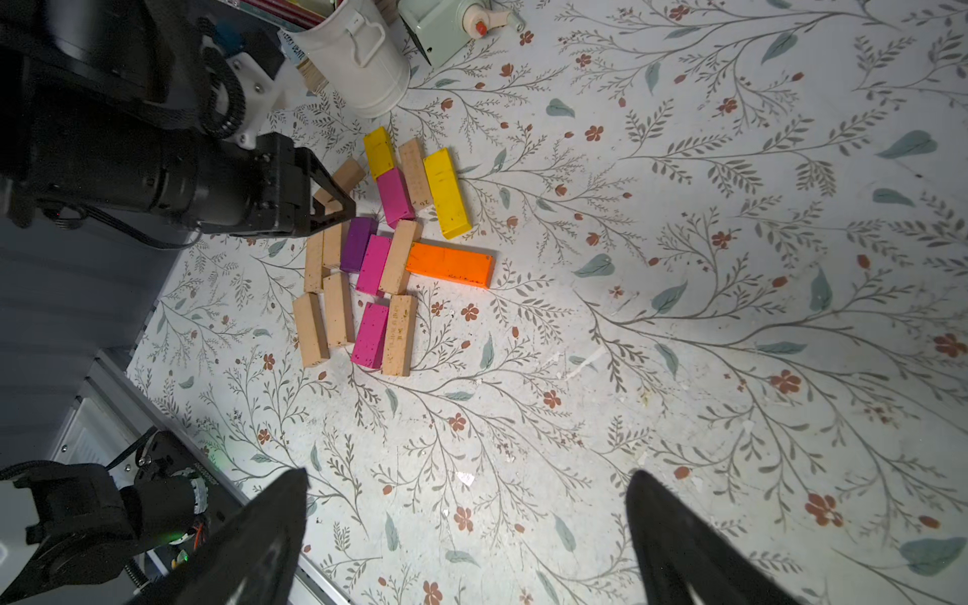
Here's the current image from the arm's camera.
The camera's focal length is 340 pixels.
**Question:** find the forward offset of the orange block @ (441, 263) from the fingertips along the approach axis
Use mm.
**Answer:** 254 millimeters

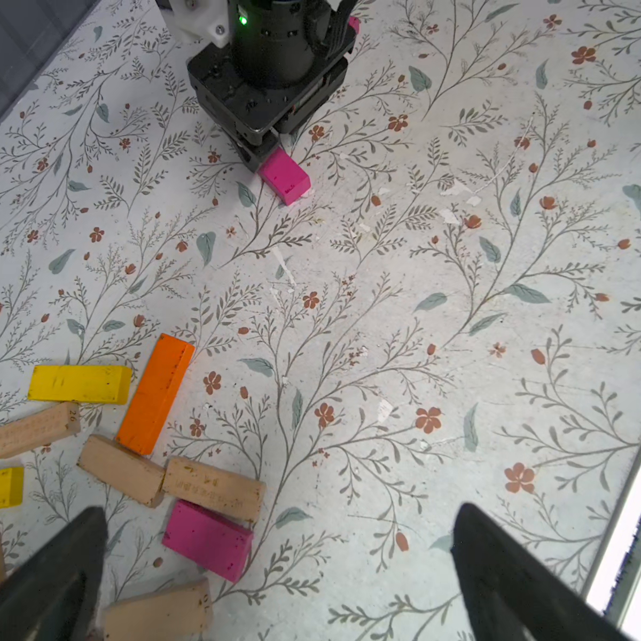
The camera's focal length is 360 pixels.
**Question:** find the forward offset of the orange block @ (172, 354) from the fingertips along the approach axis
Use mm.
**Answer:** 191 millimeters

